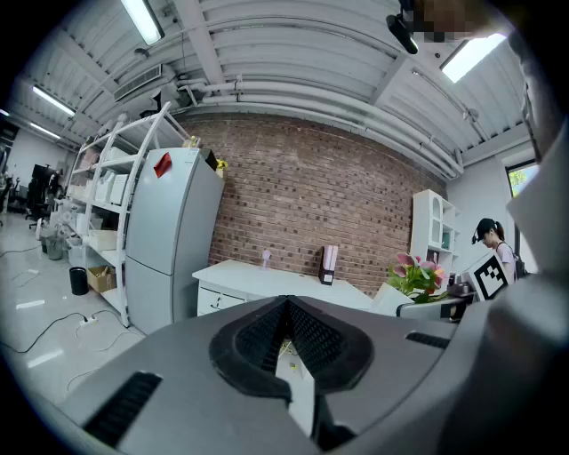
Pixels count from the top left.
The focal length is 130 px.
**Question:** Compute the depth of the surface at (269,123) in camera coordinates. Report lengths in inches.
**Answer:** It's about 56.6 inches away.

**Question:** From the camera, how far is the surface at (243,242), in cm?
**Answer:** It's 131.6 centimetres away.

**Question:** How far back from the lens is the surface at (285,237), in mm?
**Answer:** Roughly 1329 millimetres.

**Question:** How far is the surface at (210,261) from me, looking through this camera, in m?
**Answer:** I'd estimate 1.290 metres.

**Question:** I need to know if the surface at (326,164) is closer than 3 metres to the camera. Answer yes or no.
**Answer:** Yes.

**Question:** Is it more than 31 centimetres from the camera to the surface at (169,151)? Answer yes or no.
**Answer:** Yes.

